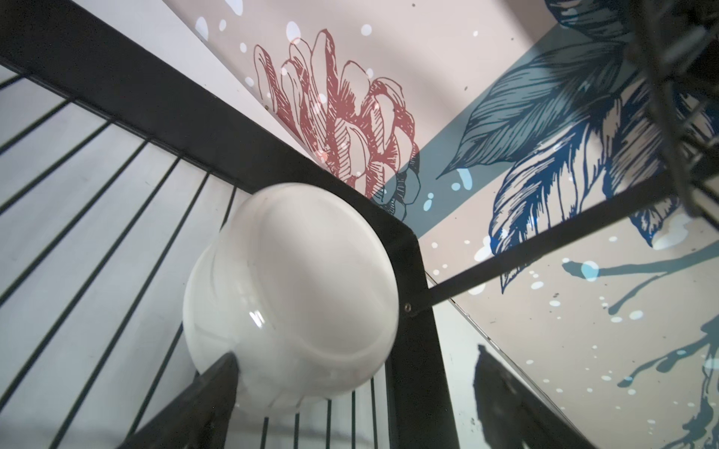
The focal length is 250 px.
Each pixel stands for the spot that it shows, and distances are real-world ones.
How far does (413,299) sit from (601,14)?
276mm

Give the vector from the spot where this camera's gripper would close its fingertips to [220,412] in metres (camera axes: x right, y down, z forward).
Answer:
(-0.044, 0.008, -0.012)

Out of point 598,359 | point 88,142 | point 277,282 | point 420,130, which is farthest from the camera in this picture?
point 598,359

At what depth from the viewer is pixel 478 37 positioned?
0.800 feet

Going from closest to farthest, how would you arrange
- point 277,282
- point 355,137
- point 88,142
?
point 277,282, point 88,142, point 355,137

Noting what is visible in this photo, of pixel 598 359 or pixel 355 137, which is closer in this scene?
pixel 355 137

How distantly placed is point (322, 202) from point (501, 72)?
235 millimetres

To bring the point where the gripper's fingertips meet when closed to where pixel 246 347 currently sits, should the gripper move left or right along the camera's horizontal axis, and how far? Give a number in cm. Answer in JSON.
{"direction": "left", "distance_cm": 4.0}

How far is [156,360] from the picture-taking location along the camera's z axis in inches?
4.28

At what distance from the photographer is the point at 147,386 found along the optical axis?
0.103 m

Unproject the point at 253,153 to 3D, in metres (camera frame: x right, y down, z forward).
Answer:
(-0.068, -0.041, 0.164)

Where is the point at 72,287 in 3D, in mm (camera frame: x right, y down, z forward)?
(-117, 26, 103)

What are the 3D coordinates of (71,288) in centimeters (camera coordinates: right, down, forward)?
(-11.7, 2.6, 10.3)

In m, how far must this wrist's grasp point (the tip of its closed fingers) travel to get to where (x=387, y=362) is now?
0.107

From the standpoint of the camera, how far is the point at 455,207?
12.97 inches

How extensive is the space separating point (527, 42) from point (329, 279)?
276mm

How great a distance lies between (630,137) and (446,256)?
0.220 m

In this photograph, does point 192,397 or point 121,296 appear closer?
point 192,397

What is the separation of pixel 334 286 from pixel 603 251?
14.17 inches

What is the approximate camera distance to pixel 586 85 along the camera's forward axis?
238 millimetres

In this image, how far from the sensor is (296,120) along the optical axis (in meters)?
0.327

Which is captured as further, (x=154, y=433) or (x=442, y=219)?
(x=442, y=219)

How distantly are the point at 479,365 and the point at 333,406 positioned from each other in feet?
0.320

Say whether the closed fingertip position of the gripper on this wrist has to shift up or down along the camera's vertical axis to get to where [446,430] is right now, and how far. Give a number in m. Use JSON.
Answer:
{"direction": "down", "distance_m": 0.058}

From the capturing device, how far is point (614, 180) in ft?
0.874

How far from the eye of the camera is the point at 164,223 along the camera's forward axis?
13.8 cm

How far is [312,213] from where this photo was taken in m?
0.135
